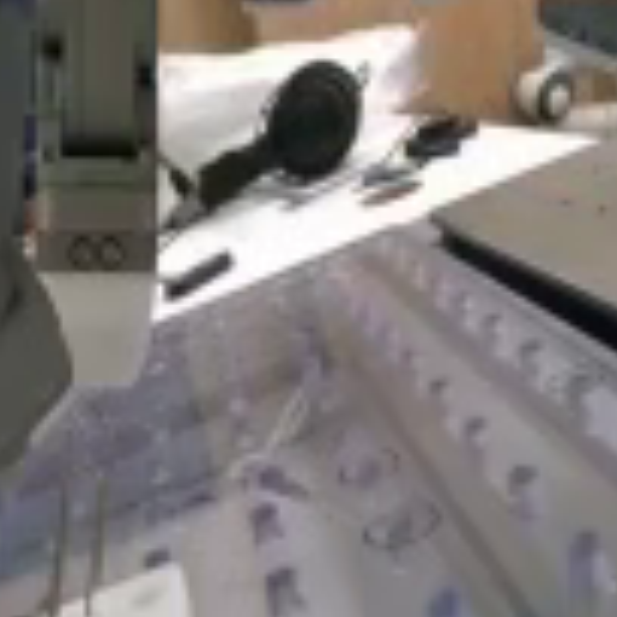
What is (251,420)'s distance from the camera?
0.235 meters

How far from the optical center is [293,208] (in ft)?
2.825

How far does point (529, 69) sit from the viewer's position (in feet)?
8.769

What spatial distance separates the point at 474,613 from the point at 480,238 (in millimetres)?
199

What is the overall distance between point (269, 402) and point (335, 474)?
2.13 inches

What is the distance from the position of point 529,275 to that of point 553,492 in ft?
0.426

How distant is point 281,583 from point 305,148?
0.799 m

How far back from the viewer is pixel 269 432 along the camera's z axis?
0.223 metres

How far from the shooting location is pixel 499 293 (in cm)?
26.0

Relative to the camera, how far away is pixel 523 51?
2.664 meters

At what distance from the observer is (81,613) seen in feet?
0.521

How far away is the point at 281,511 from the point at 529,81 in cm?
247.4

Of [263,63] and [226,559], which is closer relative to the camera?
[226,559]

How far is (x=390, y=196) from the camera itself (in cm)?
75.6

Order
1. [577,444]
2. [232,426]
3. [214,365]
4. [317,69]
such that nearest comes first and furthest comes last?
[577,444] < [232,426] < [214,365] < [317,69]

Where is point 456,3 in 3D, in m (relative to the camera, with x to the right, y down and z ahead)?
(0.454, -0.715, 2.606)

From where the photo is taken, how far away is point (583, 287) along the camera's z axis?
0.251 metres

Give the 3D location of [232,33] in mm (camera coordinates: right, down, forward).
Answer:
(-253, -686, 2715)

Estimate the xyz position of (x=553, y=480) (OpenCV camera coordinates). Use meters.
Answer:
(0.047, 0.025, 0.165)

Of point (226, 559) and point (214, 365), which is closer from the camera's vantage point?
point (226, 559)

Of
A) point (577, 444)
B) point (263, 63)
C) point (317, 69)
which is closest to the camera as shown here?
point (577, 444)

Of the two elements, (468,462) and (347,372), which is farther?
(347,372)

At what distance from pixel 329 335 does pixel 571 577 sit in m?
0.143
